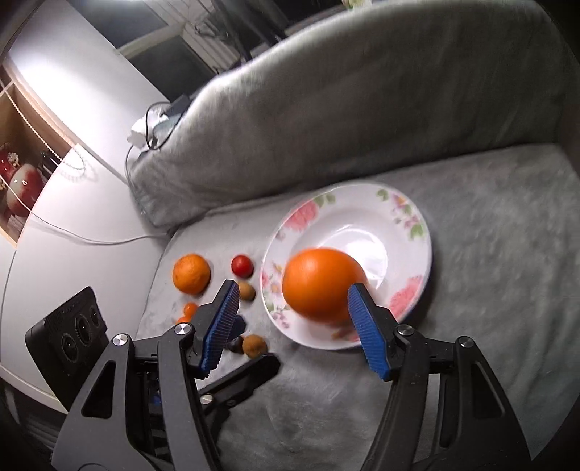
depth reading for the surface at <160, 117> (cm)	34.6
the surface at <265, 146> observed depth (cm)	27.4
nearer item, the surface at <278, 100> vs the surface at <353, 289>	surface at <353, 289>
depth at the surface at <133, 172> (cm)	43.1
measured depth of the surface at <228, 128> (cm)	25.9
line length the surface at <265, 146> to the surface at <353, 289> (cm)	22.4
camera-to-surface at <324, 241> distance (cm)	25.8
